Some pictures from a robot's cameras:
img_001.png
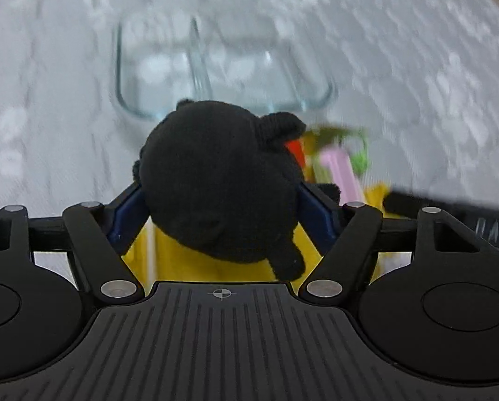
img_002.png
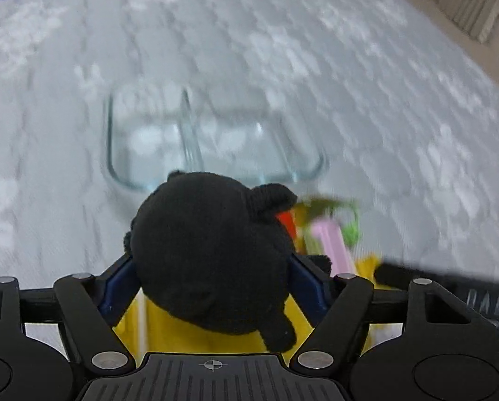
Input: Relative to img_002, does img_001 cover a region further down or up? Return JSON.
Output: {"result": "down"}
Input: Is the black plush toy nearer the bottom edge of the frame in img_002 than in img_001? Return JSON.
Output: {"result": "yes"}
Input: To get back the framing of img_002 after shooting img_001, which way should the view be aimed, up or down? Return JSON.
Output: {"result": "up"}
